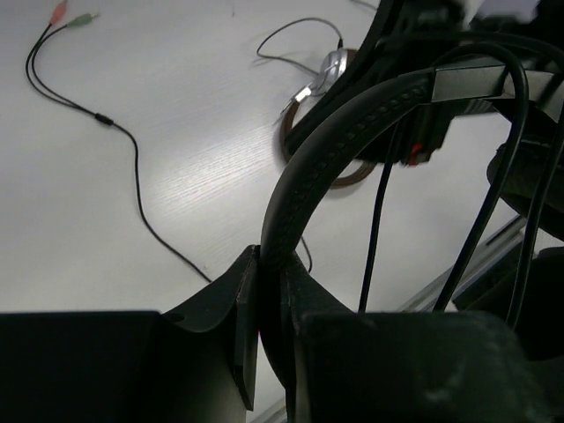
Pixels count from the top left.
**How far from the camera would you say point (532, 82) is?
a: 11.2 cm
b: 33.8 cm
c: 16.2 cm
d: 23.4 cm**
a: 11.2 cm

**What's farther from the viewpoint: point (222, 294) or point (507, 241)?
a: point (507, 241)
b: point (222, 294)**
a: point (507, 241)

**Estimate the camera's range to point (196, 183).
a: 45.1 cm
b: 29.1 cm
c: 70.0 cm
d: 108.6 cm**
a: 45.1 cm

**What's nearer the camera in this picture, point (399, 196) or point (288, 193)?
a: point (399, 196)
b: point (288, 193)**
b: point (288, 193)

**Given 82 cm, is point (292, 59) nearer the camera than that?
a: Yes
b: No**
a: Yes

